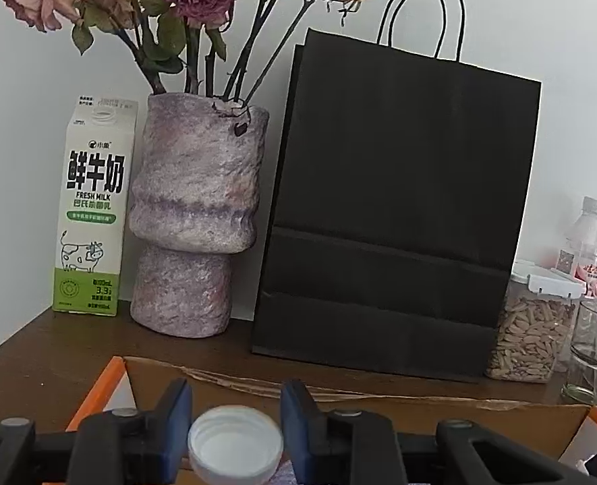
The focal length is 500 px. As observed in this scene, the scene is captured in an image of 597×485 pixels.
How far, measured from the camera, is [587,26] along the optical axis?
22.37 inches

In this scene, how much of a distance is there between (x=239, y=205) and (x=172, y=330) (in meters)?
0.145

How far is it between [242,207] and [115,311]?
0.180 meters

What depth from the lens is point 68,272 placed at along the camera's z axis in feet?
1.606

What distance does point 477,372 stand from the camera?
0.510m

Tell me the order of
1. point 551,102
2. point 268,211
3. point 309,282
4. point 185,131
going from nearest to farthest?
point 185,131, point 309,282, point 268,211, point 551,102

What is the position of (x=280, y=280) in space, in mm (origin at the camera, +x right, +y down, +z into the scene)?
(-17, 36, 488)

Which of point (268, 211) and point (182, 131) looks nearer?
point (182, 131)

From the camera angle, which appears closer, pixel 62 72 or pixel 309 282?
pixel 309 282

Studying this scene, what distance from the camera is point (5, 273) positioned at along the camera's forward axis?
58.6cm

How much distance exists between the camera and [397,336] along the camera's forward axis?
50.1 centimetres

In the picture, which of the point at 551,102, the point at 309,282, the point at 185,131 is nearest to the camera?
the point at 185,131

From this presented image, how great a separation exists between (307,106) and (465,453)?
0.425 meters

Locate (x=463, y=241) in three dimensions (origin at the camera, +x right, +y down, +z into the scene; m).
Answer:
(0.167, -0.002, 0.490)

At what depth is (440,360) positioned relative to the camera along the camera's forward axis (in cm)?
50.7

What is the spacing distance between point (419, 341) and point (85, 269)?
1.169 ft

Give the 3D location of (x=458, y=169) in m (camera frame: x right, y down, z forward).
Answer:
(0.160, -0.073, 0.483)

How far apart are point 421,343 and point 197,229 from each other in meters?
0.254

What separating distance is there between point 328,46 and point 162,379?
1.158ft

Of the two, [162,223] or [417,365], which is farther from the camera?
[417,365]

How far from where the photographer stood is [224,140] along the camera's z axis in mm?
460

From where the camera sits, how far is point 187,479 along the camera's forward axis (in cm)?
27.1

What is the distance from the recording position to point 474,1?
0.558 meters
